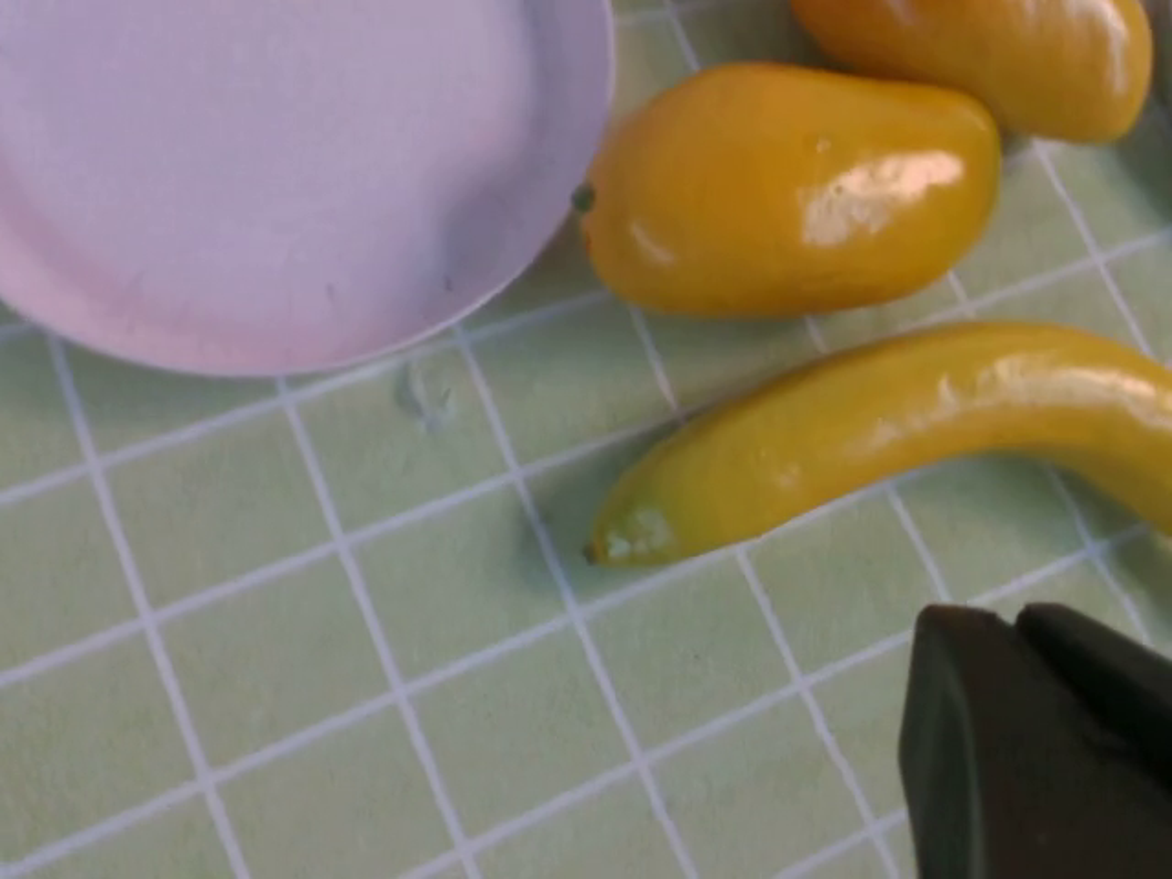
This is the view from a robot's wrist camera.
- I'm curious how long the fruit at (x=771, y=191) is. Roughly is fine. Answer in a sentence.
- I'd put the fruit at (x=771, y=191) at 4in.
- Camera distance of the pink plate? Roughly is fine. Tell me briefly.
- Close to 12in.
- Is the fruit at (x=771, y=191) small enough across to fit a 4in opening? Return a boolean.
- True
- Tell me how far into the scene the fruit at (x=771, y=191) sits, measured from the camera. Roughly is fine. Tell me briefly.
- Looks like 10in.
